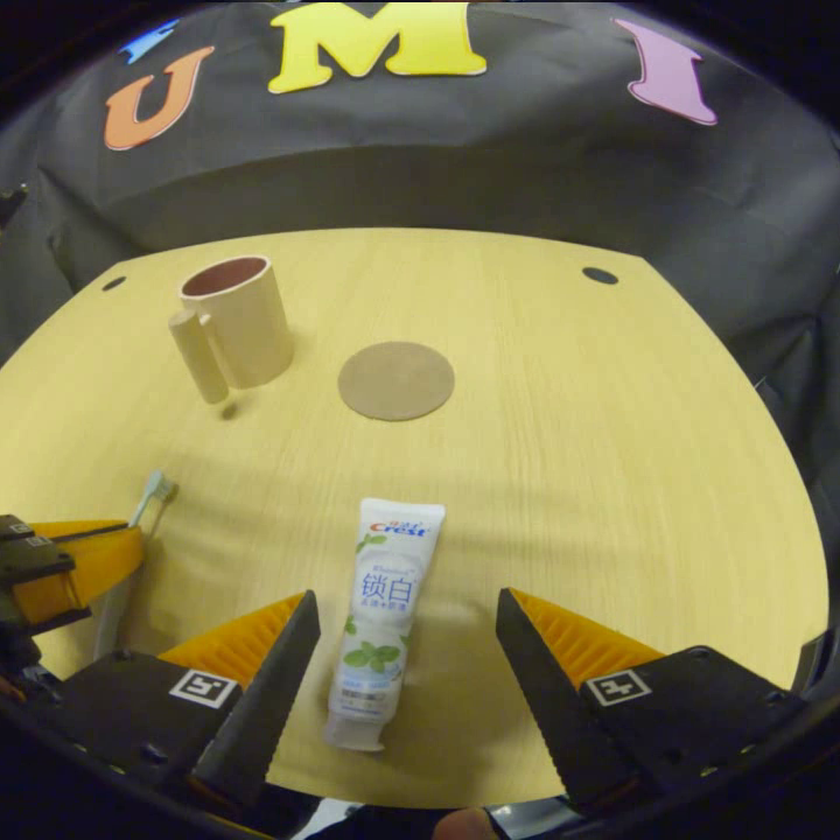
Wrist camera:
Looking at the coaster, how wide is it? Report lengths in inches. 3.7 inches.
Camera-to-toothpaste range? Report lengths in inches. 8.3 inches.
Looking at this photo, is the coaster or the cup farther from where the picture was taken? The coaster.
